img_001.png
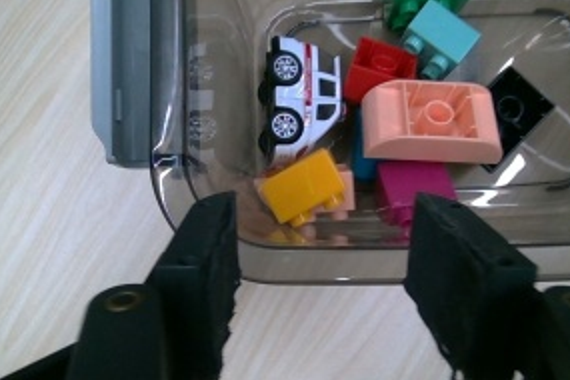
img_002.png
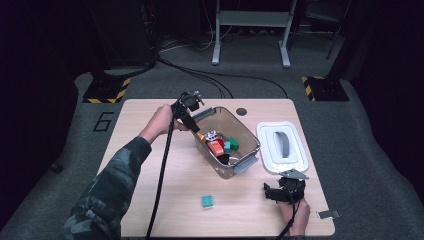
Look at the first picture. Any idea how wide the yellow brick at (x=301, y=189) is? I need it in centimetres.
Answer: Around 2.4 centimeters, I'd say.
